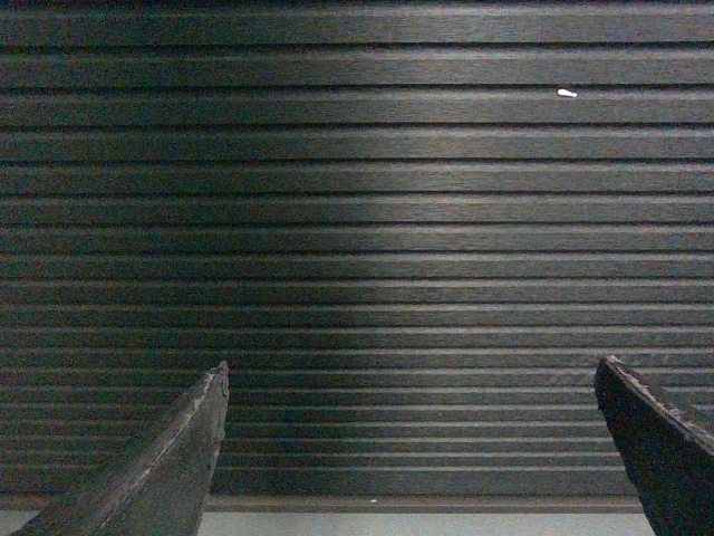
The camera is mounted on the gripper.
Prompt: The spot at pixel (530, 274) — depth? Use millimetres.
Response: Somewhere near 338 millimetres.

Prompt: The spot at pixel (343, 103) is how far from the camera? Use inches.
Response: 11 inches, roughly.

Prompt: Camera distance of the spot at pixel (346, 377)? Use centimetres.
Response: It's roughly 38 centimetres from the lens.

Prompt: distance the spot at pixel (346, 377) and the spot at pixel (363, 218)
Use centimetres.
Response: Roughly 15 centimetres in a straight line.

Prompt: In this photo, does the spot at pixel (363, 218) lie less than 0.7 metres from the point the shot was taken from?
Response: Yep

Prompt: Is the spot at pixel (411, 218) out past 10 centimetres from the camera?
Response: Yep

